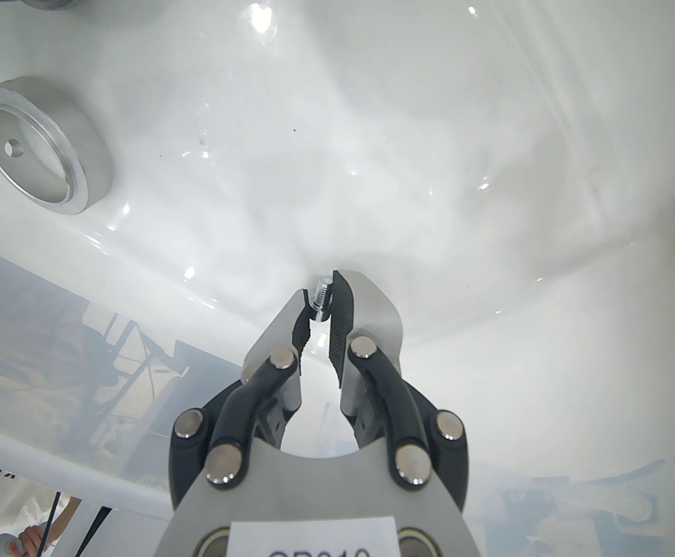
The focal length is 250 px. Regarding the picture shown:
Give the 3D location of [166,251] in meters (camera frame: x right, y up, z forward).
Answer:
(-0.089, 0.012, 0.137)

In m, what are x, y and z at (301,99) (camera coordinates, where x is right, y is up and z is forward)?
(-0.010, 0.062, 0.088)

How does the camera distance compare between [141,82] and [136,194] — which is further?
[136,194]

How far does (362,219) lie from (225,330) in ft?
0.381

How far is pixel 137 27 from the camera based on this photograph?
7.7cm

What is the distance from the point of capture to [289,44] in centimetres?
7.7

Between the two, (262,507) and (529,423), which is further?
(529,423)

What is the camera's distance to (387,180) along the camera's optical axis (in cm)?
10.1

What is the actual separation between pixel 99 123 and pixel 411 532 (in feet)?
0.554

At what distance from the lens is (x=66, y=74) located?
87 mm

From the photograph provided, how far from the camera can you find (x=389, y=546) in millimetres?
45

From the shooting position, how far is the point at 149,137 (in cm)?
10.2

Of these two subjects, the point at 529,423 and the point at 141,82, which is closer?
the point at 141,82

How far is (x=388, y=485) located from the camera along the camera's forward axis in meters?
0.055

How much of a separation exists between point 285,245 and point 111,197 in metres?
0.089

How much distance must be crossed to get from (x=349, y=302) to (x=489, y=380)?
0.439 feet

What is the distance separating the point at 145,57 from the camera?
3.28 inches
